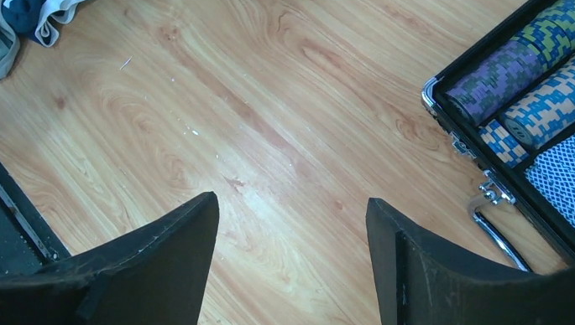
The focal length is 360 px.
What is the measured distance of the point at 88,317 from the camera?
6.3 cm

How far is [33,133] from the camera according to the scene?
0.473 meters

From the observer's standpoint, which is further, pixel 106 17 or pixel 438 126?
pixel 106 17

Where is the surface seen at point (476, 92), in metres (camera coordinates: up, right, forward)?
(0.056, 0.151, 0.278)

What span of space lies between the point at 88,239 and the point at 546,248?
47.3 centimetres

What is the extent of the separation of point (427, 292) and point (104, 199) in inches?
17.02

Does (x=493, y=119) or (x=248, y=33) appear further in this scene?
(x=248, y=33)

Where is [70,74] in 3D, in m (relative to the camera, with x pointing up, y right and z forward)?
(0.112, -0.273, 0.464)

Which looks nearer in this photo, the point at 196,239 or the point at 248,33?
the point at 196,239

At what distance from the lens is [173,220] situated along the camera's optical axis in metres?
0.117

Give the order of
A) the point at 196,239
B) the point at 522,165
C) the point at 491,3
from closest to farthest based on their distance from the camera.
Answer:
the point at 196,239, the point at 522,165, the point at 491,3

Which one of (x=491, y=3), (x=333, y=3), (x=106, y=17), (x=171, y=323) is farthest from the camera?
(x=106, y=17)

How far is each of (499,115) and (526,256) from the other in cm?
12.4

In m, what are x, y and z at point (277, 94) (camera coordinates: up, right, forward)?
(0.072, -0.010, 0.379)

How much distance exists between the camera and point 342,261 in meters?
0.342

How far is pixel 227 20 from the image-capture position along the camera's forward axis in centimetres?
40.4

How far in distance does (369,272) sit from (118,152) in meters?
0.313

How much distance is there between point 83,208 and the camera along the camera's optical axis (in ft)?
1.437

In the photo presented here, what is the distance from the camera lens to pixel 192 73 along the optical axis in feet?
1.350

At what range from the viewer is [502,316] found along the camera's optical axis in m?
0.050

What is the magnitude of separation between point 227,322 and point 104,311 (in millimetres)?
332

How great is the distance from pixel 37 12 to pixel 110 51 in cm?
9.3

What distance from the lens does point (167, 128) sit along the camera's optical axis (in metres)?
0.414
